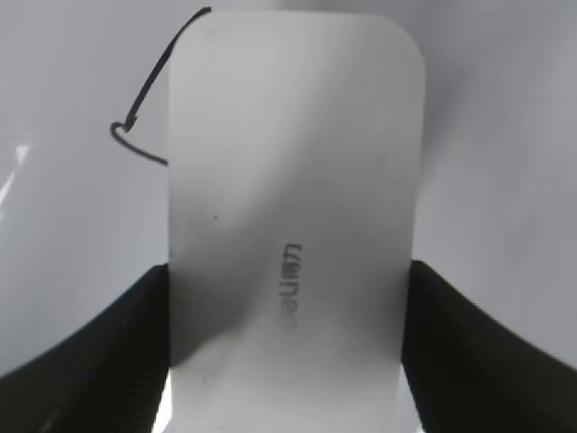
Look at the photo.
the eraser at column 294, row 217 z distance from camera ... 10.7cm
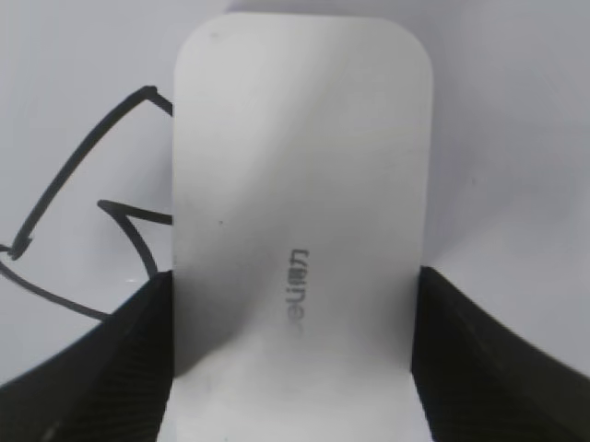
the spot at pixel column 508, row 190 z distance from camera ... 15.2cm
